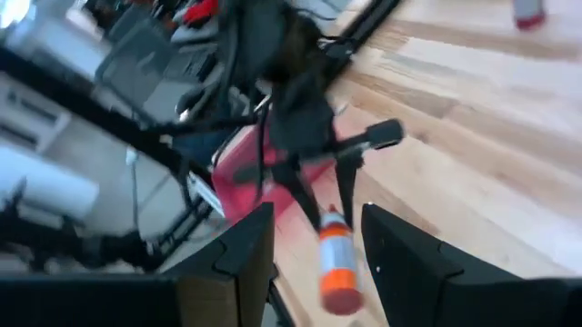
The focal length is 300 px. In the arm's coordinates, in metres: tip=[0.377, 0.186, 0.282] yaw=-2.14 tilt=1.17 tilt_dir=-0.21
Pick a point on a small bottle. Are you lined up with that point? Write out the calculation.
Small bottle: at (342, 298)
Where the gripper would land if lowered straight down: below the image
Offset right in the image ≈ -0.083 m
Offset up in the image ≈ 0.016 m
Image right, in the arm's axes = (cos(yaw), sin(yaw)) = (cos(-2.14), sin(-2.14)) = (-0.539, -0.842)
Image up, in the arm's axes = (-sin(yaw), cos(yaw)) = (0.842, -0.539)
Move = offset right * image right + offset up * image up = -0.083 * (-0.539, -0.842) + 0.016 * (0.842, -0.539) = (0.058, 0.061) m
New position = tip + move = (0.377, 0.186) + (0.058, 0.061) = (0.435, 0.247) m
Distance to move = sqrt(0.058^2 + 0.061^2) = 0.084 m
Lined up (within 0.02 m)? 0.084 >= 0.02, so no
